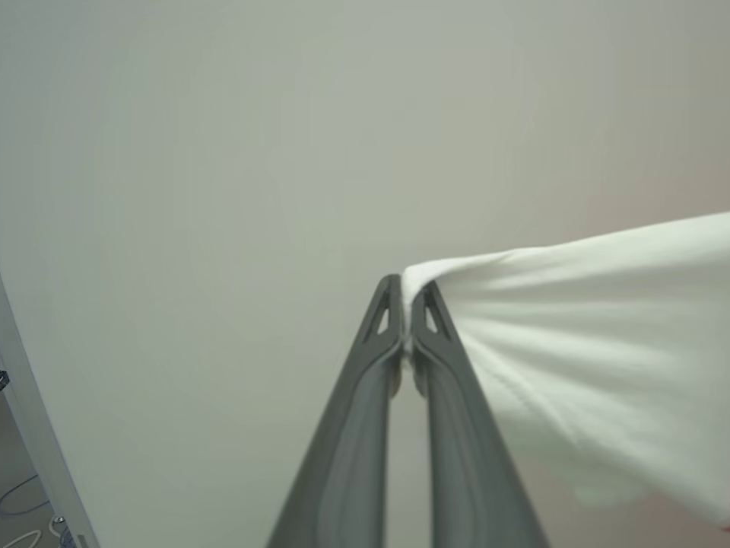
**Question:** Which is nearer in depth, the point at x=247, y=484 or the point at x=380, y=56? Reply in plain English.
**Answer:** Looks like the point at x=380, y=56.

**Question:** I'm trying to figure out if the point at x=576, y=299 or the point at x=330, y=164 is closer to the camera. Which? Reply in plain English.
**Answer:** The point at x=576, y=299.

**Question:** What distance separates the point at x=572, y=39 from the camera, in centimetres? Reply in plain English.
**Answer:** It's about 30.8 centimetres away.

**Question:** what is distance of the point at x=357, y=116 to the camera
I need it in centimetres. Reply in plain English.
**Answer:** Roughly 32.0 centimetres from the viewpoint.

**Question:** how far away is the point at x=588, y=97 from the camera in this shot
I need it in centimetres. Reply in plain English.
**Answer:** Around 31.0 centimetres.

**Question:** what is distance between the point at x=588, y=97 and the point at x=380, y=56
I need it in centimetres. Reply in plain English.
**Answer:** I'd say 18.9 centimetres.

